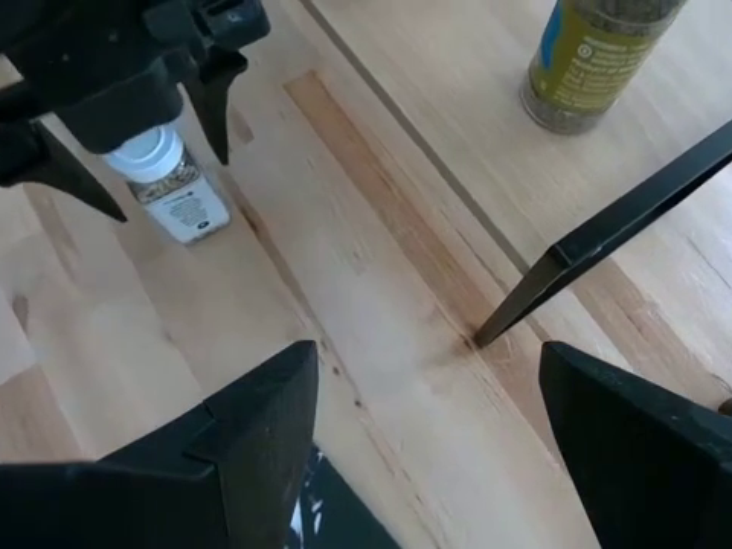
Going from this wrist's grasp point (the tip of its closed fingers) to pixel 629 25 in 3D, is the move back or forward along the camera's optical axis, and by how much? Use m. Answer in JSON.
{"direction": "forward", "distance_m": 0.070}

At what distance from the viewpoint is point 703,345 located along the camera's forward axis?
353 millimetres

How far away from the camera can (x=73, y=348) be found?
0.364 m

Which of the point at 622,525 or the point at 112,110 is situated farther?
the point at 112,110

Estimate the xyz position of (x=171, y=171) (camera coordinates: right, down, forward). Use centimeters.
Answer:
(-11.8, -6.3, 30.5)

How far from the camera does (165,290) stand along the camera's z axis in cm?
37.6

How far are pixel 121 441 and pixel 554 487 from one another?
0.298 metres

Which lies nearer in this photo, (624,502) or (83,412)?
(624,502)

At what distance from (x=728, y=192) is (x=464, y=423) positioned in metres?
0.289

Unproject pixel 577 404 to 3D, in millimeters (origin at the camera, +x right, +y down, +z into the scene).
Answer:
(38, 24, 87)

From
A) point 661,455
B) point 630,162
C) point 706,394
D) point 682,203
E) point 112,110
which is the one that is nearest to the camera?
point 661,455

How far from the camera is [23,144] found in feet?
0.813

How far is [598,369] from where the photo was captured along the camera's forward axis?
0.087m

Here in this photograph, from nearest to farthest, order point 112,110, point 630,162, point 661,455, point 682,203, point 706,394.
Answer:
point 661,455, point 112,110, point 630,162, point 706,394, point 682,203

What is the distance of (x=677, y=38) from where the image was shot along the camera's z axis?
0.259 m

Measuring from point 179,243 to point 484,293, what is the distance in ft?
0.779

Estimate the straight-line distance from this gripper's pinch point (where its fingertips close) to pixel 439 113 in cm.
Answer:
16.7

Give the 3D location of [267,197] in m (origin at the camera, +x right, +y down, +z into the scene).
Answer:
(-0.078, -0.061, 0.397)

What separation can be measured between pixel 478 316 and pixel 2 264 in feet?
1.195

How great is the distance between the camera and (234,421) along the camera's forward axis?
0.224ft

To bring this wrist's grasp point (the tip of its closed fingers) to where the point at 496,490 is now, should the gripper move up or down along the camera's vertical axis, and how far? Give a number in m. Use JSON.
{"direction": "down", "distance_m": 0.127}

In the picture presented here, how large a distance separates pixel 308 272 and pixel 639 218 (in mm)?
240

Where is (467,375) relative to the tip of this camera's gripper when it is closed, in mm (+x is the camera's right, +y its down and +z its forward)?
(58, 54, 242)

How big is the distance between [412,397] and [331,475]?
0.247 feet

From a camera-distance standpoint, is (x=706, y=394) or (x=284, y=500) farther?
(x=706, y=394)

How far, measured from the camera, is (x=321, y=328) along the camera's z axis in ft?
1.194

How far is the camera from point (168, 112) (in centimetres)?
22.5
